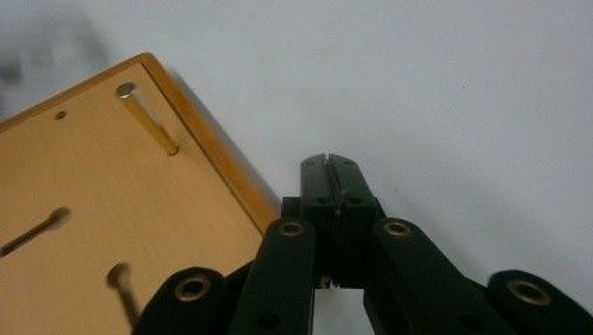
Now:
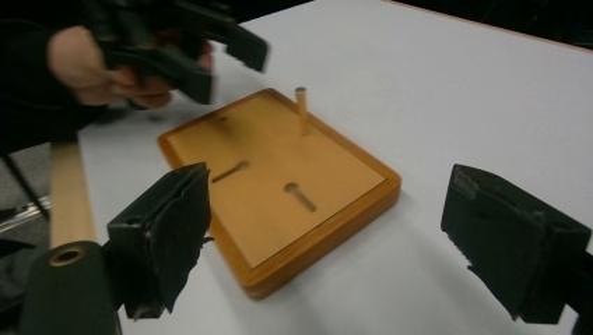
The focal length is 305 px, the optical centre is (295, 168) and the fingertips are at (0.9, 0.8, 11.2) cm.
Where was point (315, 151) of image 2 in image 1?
[179, 190]
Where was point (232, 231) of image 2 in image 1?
out of view
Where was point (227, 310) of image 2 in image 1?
out of view
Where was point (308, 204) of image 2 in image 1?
[133, 318]
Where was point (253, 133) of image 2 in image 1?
[96, 147]
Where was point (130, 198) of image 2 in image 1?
out of view
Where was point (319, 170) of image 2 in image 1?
[174, 236]
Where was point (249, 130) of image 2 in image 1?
[91, 140]
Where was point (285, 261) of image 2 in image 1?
out of view
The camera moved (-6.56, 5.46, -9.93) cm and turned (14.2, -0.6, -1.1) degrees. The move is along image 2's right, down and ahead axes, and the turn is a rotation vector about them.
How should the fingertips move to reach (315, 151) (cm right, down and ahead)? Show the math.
Same point in image 1: (179, 190)
Lens distortion: small
With the camera's turn undone = (179, 190) rotated by (-14.2, 0.6, 1.1) degrees = (176, 266)
Parallax in x = 176 - 315 = -139 px
Pixels from centre = 176 - 295 = -119 px
Depth = (focal length * move right - pixels from centre * move ahead) / parallax = (305 * (-6.56) - (-119) * (-9.93)) / (-139) = (-2000.8 - 1181.67) / (-139) = -3182.47 / (-139) = 22.9 cm
Right of the camera = (x - centre x) * depth / focal length = (315 - 295) * 22.9 / 305 = 1.5 cm
Down from the camera = (y - centre y) * depth / focal length = (151 - 168) * 22.9 / 305 = -1.3 cm
Offset = (right, down, depth) - fingertips = (1.5, -1.3, 22.9) - (0.9, 0.8, 11.2) = (0.6, -2.1, 11.7) cm
Between the fingers? no
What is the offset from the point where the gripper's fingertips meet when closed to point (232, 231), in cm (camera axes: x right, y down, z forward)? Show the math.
Same point in image 1: out of view, so can't triangulate
Estimated depth ~ 18.4 cm
Right of the camera = (x - centre x) * depth / focal length = (232 - 295) * 18.4 / 305 = -3.8 cm
Down from the camera = (y - centre y) * depth / focal length = (231 - 168) * 18.4 / 305 = 3.8 cm
Offset = (right, down, depth) - fingertips = (-3.8, 3.8, 18.4) - (0.9, 0.8, 11.2) = (-4.7, 3.0, 7.2) cm
Between the fingers? no
